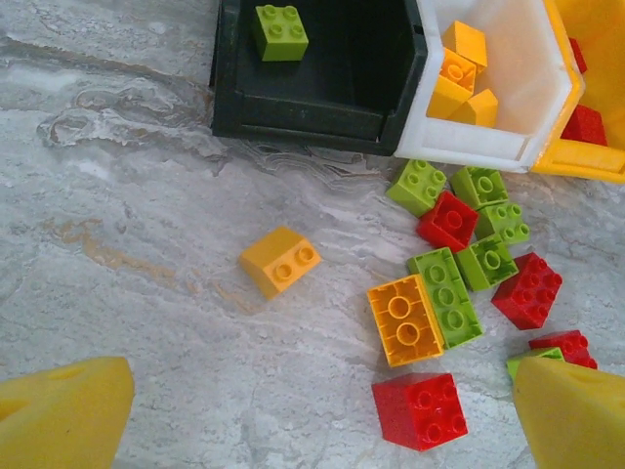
To grasp the white bin at (525, 75), the jaws have to slide right.
Seen from the wrist camera, the orange-yellow lego at (283, 256) is offset from the fingertips by 2 centimetres left.
The in-plane displacement between the gripper axis and the black bin at (330, 93) amounts to 1 centimetre right and 4 centimetres up.
Measured against the claw, the green lego at (454, 312) lies right.
As shown by the wrist cam, the gripper reaches the white bin at (525, 75) in aim by moving up.
From the lens, the white bin at (525, 75) is about 29 centimetres away.
Depth-wise, along the approach, the orange-yellow lego at (283, 256) lies in front of the fingers by 11 centimetres.
